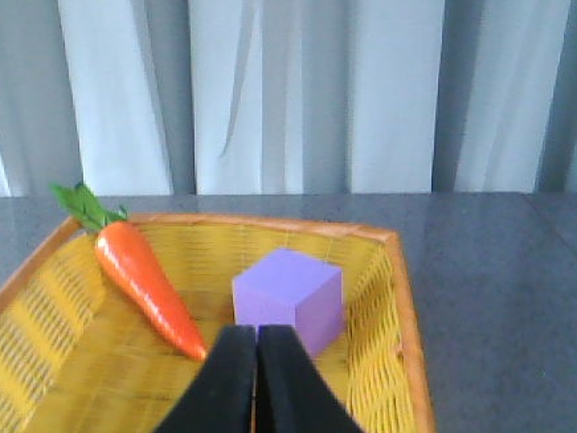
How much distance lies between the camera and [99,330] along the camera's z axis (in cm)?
51.6

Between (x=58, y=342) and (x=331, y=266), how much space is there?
0.21 m

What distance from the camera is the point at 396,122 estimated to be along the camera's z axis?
29.01 inches

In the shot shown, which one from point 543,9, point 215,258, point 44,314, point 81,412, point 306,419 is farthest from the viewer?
point 543,9

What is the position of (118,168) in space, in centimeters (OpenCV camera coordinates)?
(-19.9, -5.6, 75.2)

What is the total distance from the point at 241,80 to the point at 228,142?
0.08 m

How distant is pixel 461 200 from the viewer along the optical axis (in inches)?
30.06

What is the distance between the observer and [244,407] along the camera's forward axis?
84 mm

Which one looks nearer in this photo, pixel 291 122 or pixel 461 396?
pixel 461 396

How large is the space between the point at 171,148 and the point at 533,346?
0.44m

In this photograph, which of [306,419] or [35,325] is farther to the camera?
[35,325]

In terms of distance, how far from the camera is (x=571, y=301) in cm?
59.1

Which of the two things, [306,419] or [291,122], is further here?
[291,122]

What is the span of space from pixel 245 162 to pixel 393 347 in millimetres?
367

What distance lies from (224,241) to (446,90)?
13.25 inches

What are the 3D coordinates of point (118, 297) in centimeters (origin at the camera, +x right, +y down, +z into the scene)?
(-14.4, 6.9, 54.7)

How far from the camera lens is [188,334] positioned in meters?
0.49

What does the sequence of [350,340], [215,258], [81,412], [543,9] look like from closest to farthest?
[81,412] → [350,340] → [215,258] → [543,9]

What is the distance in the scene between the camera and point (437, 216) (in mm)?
729

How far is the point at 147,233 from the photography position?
560 millimetres

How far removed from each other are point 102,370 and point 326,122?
39.6cm

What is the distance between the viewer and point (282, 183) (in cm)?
77.9

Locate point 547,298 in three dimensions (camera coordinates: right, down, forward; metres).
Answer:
(0.229, 0.073, 0.594)
